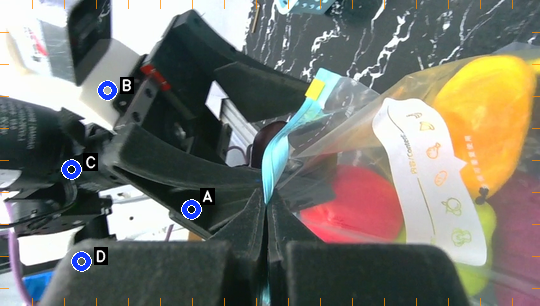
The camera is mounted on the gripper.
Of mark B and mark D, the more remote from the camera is mark B.
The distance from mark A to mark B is 0.080 metres.
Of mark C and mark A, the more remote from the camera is mark C.
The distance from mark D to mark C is 0.201 metres.
